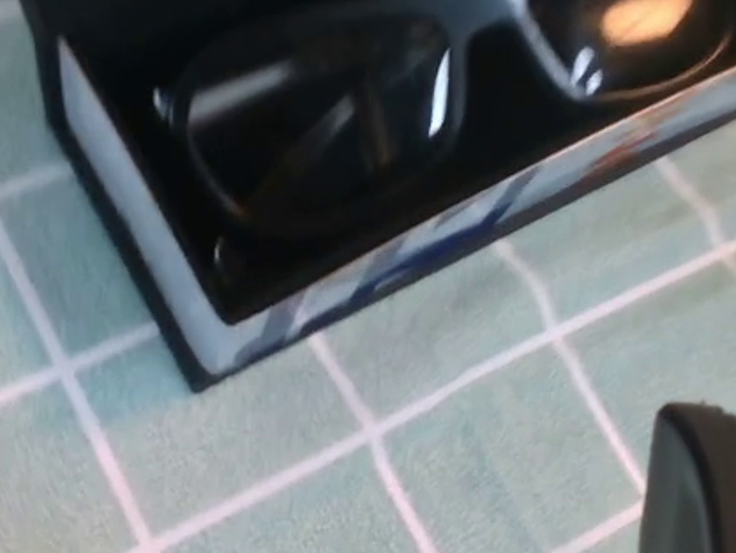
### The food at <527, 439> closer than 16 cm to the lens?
The camera can't see the food from here.

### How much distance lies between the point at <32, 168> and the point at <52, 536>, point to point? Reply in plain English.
The point at <52, 536> lies at a distance from the point at <32, 168> of about 7.6 cm.

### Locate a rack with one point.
No rack in view, so I can't say.

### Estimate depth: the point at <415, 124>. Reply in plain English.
The point at <415, 124> lies at roughly 20.6 cm from the camera.

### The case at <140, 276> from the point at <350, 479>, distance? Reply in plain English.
The estimated distance from the point at <350, 479> to the case at <140, 276> is 5.9 cm.

